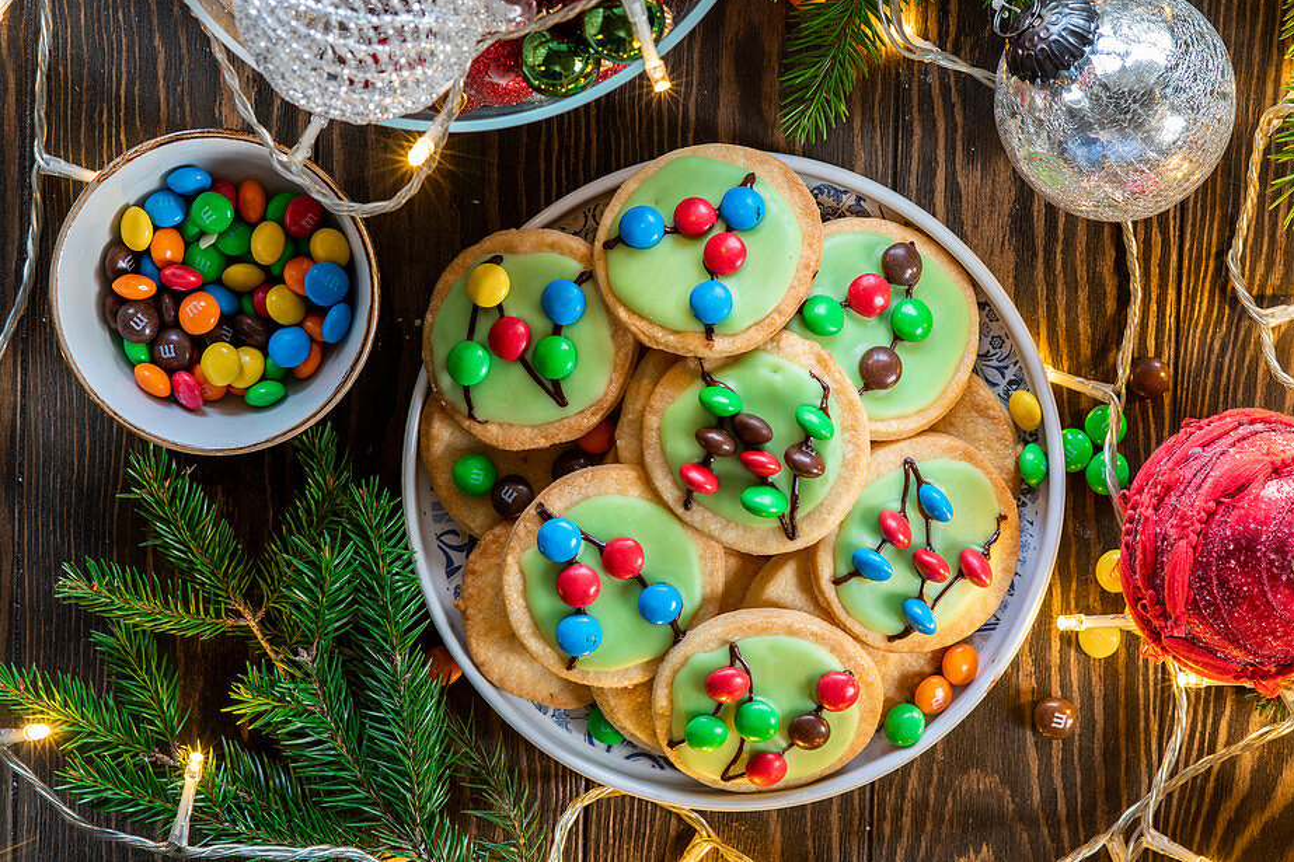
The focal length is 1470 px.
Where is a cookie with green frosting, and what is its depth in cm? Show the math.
Location: (708, 250)
Opposite edges: (604, 296), (813, 202)
Size in pixels = √((813 − 604)² + (296 − 202)²) = 229 px
Real size ≈ 6.9 cm
Distance = focal length × real size ÷ size in pixels = 1470 × 6.9 ÷ 229 = 44.3 cm
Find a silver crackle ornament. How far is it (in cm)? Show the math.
Location: (1112, 96)
Opposite edges: (1007, 0), (1202, 182)
Size in pixels = √((1202 − 1007)² + (182 − 0)²) = 267 px
Real size ≈ 7.6 cm
Distance = focal length × real size ÷ size in pixels = 1470 × 7.6 ÷ 267 = 41.8 cm
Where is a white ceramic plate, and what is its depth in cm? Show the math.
Location: (989, 642)
Opposite edges: (498, 711), (1035, 355)
Size in pixels = √((1035 − 498)² + (711 − 355)²) = 644 px
Real size ≈ 20.6 cm
Distance = focal length × real size ÷ size in pixels = 1470 × 20.6 ÷ 644 = 47.0 cm
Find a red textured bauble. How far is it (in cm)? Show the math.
Location: (1255, 548)
Opposite edges: (1216, 418), (1293, 677)
Size in pixels = √((1293 − 1216)² + (677 − 418)²) = 270 px
Real size ≈ 7.8 cm
Distance = focal length × real size ÷ size in pixels = 1470 × 7.8 ÷ 270 = 42.5 cm
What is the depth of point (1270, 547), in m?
0.41
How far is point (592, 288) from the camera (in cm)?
45.8
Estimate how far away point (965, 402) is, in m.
0.48
